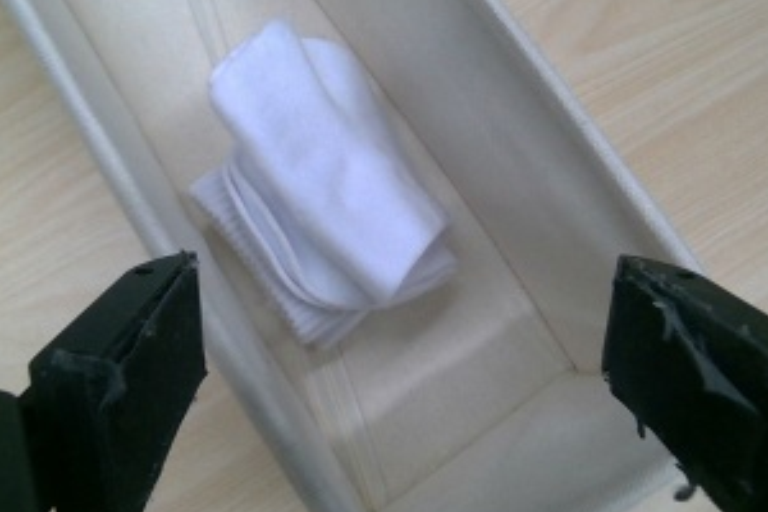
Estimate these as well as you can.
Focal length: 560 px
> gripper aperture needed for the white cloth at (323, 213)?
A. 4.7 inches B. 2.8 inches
B. 2.8 inches
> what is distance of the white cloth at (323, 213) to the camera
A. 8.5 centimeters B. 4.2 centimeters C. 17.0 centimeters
C. 17.0 centimeters
